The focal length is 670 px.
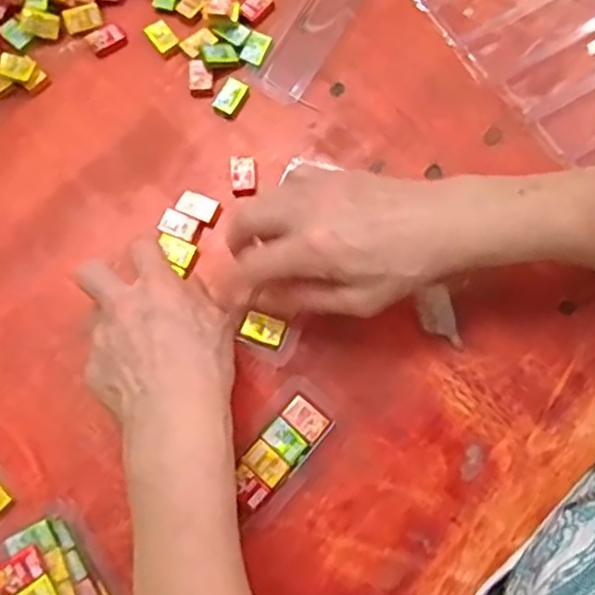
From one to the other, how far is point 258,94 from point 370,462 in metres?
0.263

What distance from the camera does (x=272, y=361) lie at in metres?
0.429

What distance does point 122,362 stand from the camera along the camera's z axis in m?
0.370

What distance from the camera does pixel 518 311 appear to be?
1.423ft

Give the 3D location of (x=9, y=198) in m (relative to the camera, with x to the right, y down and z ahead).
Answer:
(-0.196, -0.068, 0.465)

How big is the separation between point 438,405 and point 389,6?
29.4 centimetres

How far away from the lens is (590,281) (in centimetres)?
42.7

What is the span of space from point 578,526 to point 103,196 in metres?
0.352

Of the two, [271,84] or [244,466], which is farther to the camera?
[271,84]

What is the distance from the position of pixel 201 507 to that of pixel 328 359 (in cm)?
13.6

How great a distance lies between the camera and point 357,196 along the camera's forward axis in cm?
36.7

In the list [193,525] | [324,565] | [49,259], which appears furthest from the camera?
[49,259]

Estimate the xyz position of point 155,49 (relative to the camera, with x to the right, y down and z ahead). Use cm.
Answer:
(-10.5, -18.4, 48.9)

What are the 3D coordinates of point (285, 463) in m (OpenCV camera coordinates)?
(-0.006, 0.098, 0.414)

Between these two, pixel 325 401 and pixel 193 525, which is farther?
pixel 325 401

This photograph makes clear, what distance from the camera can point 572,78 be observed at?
1.539 feet

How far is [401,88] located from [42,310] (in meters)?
0.289

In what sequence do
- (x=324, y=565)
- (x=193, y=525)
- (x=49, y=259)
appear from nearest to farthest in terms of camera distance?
(x=193, y=525) < (x=324, y=565) < (x=49, y=259)

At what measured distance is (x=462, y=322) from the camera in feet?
1.423

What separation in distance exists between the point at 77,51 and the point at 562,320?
394 millimetres

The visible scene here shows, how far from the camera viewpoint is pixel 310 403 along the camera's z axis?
421 millimetres

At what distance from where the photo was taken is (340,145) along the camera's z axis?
467mm

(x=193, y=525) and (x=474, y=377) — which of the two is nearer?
(x=193, y=525)
